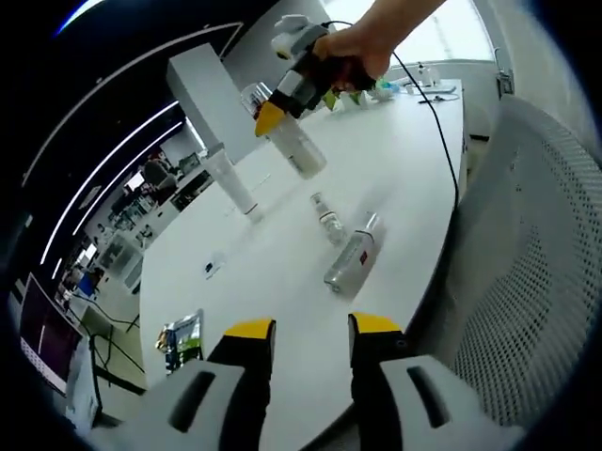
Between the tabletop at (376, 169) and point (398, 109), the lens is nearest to the tabletop at (376, 169).
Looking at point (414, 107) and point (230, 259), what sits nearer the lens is point (230, 259).
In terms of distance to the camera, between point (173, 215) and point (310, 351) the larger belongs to point (173, 215).
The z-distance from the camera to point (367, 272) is 0.239 metres.
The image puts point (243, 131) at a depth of 2.690 metres.
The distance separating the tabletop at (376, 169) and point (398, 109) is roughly 0.549 metres.
